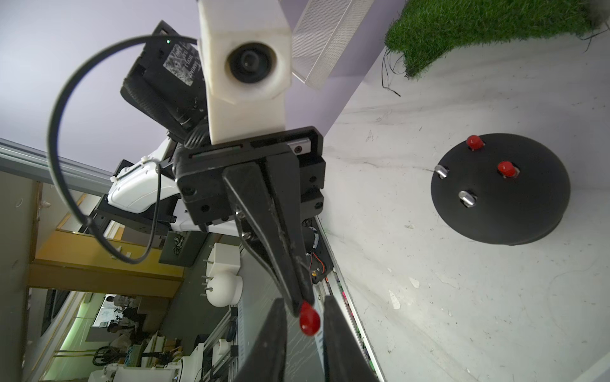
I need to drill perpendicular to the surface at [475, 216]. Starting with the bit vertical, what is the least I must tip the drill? approx. 49°
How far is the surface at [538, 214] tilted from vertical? approx. 22°
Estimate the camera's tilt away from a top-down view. approx. 58°
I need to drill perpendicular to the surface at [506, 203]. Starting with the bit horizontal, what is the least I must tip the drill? approx. 43°
